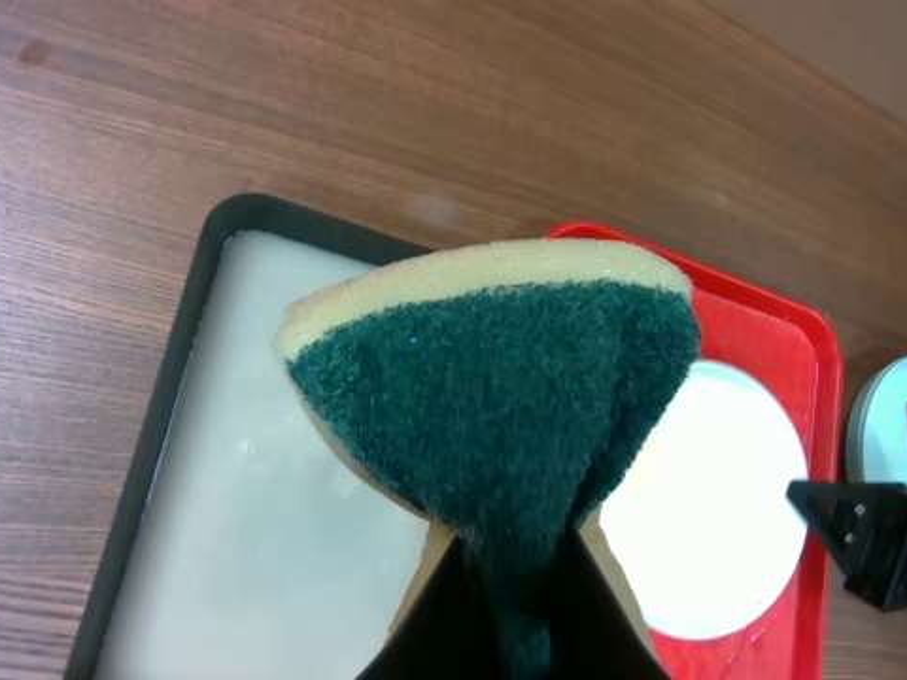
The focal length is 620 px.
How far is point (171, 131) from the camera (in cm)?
33.0
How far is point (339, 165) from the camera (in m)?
0.368
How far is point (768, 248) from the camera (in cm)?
51.1
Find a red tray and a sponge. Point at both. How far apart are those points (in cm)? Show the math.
Red tray: at (770, 337), depth: about 49.5 cm
Sponge: at (488, 361), depth: about 7.6 cm
Gap in the image plane: about 20.6 cm
Depth gap = 49.5 - 7.6 = 41.9 cm
Straight-line distance = sqrt(gap in the image plane^2 + depth gap^2) = sqrt(20.6^2 + 41.9^2) = 46.7 cm
